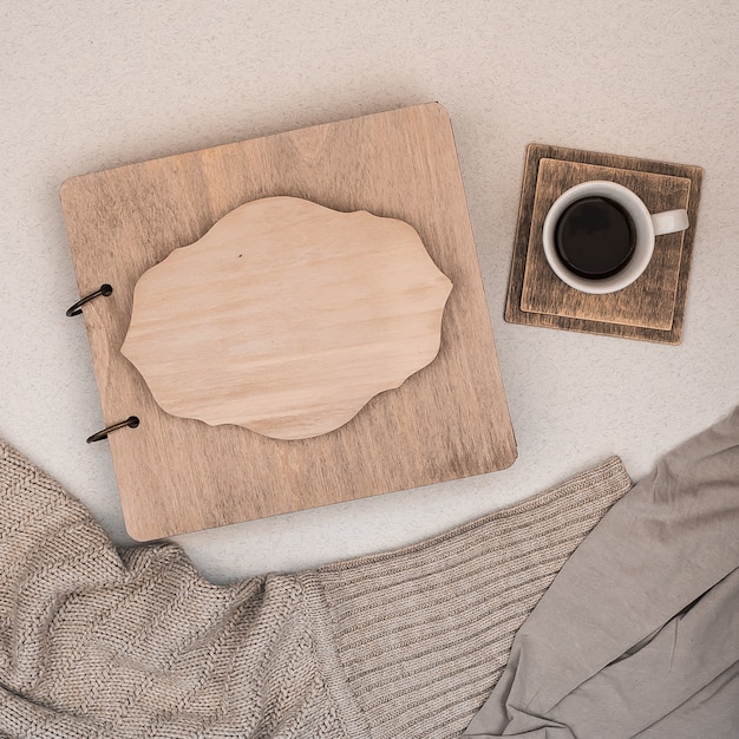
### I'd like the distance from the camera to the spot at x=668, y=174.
Estimated at 776 mm.

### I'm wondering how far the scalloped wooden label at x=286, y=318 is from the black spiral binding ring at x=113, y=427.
~134 mm

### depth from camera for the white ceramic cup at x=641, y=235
Close to 713 mm.

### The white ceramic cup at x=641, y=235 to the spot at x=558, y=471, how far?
Roughly 186 mm in a straight line.

